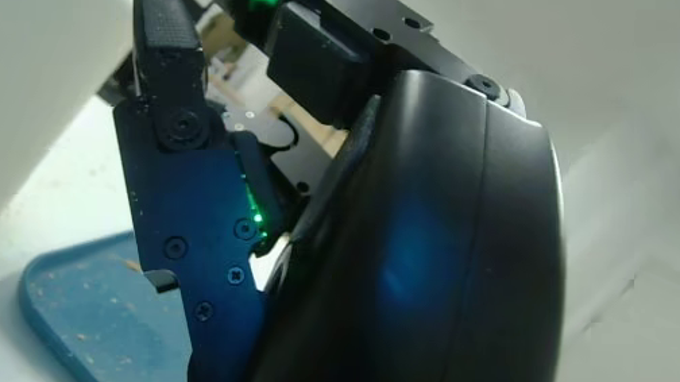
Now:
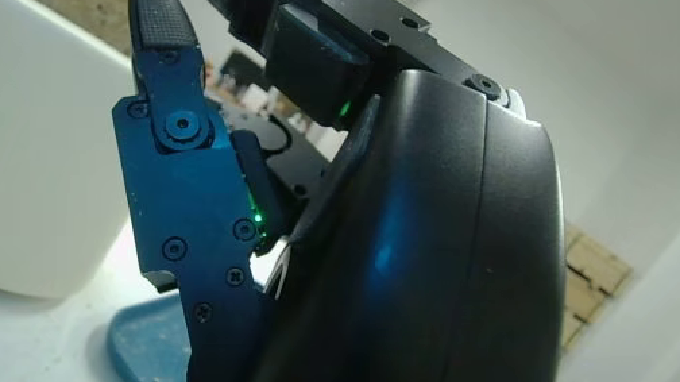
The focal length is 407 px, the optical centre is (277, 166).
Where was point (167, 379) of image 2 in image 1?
[94, 335]
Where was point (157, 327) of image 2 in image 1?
[79, 276]
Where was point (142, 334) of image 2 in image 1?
[61, 284]
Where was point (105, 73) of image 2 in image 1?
out of view
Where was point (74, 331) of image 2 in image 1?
out of view
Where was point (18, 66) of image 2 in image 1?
out of view
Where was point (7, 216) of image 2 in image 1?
out of view
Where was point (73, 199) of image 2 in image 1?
out of view
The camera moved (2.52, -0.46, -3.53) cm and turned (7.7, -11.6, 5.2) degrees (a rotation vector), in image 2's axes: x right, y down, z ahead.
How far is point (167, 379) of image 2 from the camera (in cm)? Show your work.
In image 1: (94, 335)
Lens distortion: small
Without the rotation = (94, 335) rotated by (-7.7, 11.6, -5.2) degrees = (195, 402)
Shift in x = 195 - 167 = 28 px
Pixels from centre = 195 - 277 = -82 px
Depth = (focal length * move right - pixels from centre * move ahead) / shift = (407 * 2.52 - (-82) * (-3.53)) / 28 = (1025.64 - 289.46) / 28 = 736.18 / 28 = 26.3 cm
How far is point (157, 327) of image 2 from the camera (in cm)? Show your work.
In image 1: (79, 276)
Lens distortion: small
Without the rotation = (79, 276) rotated by (-7.7, 11.6, -5.2) degrees = (179, 341)
Shift in x = 179 - 157 = 22 px
Pixels from centre = 179 - 277 = -98 px
Depth = (focal length * move right - pixels from centre * move ahead) / shift = (407 * 2.52 - (-98) * (-3.53)) / 22 = (1025.64 - 345.94) / 22 = 679.7 / 22 = 30.9 cm
